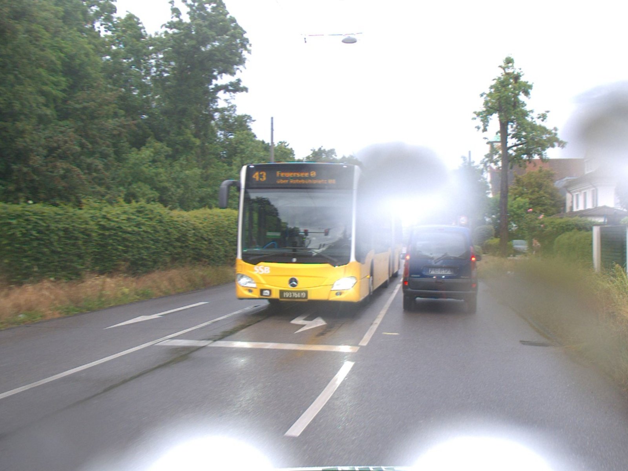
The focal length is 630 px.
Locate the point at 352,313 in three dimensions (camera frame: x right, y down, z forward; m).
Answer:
(0.76, 1.48, 12.64)

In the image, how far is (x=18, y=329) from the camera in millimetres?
10764

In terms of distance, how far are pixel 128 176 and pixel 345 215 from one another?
18.1m

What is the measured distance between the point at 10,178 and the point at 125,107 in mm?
16609

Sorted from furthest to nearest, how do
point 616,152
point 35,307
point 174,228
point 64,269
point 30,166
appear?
point 616,152 → point 30,166 → point 174,228 → point 64,269 → point 35,307

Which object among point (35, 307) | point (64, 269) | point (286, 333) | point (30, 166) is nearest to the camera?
point (286, 333)

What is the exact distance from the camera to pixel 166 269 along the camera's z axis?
19811mm

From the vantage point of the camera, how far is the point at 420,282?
13.0 m

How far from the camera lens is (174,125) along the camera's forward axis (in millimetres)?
37186

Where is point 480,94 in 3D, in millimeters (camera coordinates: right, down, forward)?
(7477, -6071, 28205)

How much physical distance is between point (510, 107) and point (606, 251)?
7.45 metres

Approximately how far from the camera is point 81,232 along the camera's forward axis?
1398cm

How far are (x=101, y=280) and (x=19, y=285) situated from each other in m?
2.54

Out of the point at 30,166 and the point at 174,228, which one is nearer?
the point at 174,228

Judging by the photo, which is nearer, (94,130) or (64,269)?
(64,269)

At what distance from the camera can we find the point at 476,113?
28331mm

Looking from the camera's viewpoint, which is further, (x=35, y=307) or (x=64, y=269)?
(x=64, y=269)

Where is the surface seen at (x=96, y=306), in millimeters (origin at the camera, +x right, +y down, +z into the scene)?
(-4748, 1485, 14084)

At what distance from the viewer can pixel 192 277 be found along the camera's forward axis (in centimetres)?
2003

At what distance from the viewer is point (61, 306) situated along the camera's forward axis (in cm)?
1300

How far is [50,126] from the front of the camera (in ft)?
84.6

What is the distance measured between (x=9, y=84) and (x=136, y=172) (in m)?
7.43

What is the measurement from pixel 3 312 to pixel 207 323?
3.58m
